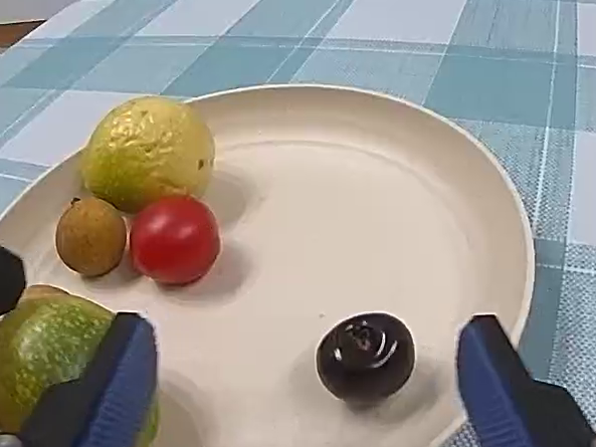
What's the actual width across the red tomato seen at (x=174, y=243)?
It measures about 3.2 cm.
Estimate the distance that separates the plate seen at (x=347, y=202) and the red tomato seen at (x=174, y=243).
They're about 7.0 cm apart.
the depth at the red tomato seen at (x=174, y=243)?
About 20.3 cm.
